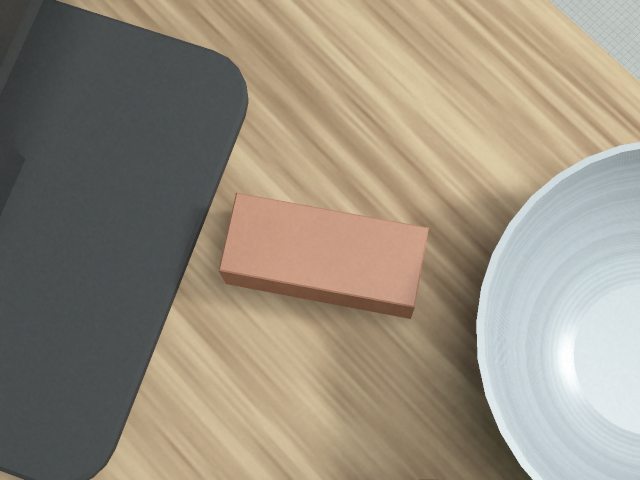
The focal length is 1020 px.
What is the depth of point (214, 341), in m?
0.47
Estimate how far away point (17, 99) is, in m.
0.49
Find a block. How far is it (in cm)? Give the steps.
Location: (323, 255)
Edge pixels: (226, 237), (420, 273)
Span in pixels = √((420 − 226)² + (273 − 237)²) = 197 px
True span ≈ 8.7 cm
Distance from the camera = focal length × true span ÷ span in pixels = 1020 × 8.7 ÷ 197 = 45.0 cm
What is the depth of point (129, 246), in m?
0.47
